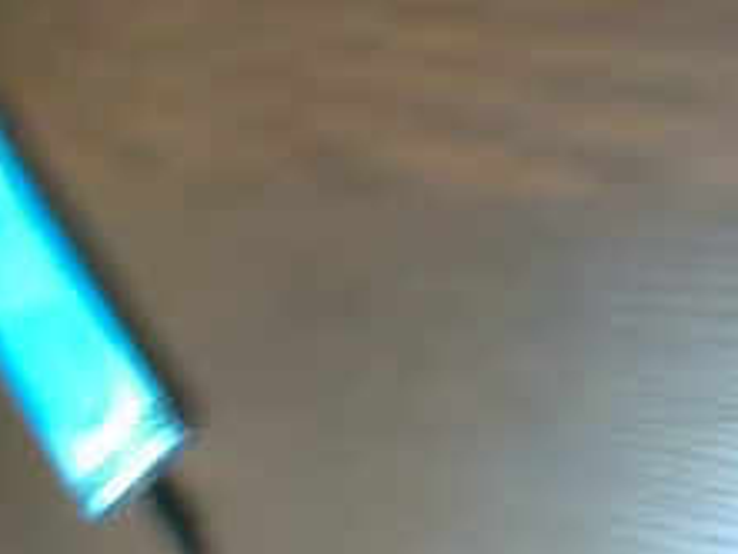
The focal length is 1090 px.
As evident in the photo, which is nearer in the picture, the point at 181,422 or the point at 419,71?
the point at 419,71

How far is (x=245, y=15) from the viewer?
31.1cm

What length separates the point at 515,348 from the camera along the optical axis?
0.28m

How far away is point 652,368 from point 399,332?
7.5 cm

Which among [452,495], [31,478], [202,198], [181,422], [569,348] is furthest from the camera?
[31,478]

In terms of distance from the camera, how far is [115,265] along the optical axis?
37.2 centimetres

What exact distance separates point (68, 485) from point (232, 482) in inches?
3.63

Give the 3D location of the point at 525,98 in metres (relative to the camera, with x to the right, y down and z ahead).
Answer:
(0.038, -0.043, 0.263)

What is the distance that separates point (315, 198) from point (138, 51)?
0.08 m

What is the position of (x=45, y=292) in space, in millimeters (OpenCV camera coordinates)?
(-114, 5, 383)

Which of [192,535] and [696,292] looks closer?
[696,292]

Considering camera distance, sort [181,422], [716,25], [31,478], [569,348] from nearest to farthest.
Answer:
1. [716,25]
2. [569,348]
3. [181,422]
4. [31,478]

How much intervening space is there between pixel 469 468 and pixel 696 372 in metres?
0.07

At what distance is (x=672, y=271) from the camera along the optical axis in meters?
0.25

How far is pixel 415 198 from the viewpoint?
28.9 cm

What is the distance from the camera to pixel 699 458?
0.26 metres

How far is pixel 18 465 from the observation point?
437 millimetres

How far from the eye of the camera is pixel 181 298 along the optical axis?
1.162ft

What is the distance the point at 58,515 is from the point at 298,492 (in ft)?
0.44

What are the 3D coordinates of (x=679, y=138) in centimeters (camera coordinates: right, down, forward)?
(7.0, -3.1, 24.2)

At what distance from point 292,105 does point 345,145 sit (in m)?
0.02

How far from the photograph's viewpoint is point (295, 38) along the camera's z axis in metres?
0.30

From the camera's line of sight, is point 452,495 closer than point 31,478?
Yes
